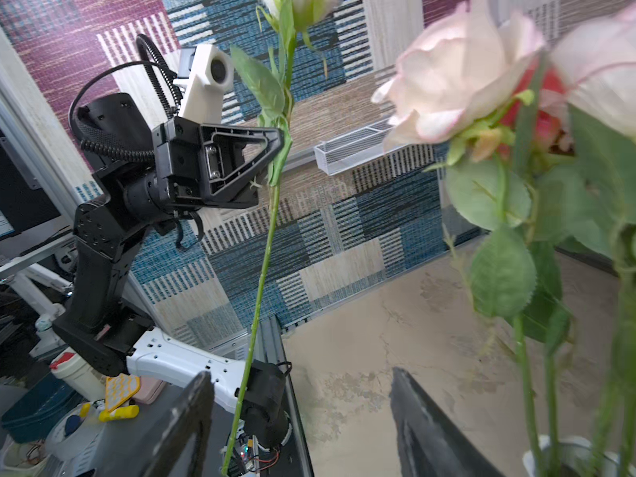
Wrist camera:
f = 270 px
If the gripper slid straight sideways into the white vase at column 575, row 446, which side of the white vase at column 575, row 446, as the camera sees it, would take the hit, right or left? left
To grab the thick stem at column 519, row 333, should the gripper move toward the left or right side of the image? right
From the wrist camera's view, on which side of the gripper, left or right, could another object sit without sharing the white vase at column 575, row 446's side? left
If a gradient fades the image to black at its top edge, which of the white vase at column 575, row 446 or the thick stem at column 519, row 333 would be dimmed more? the thick stem
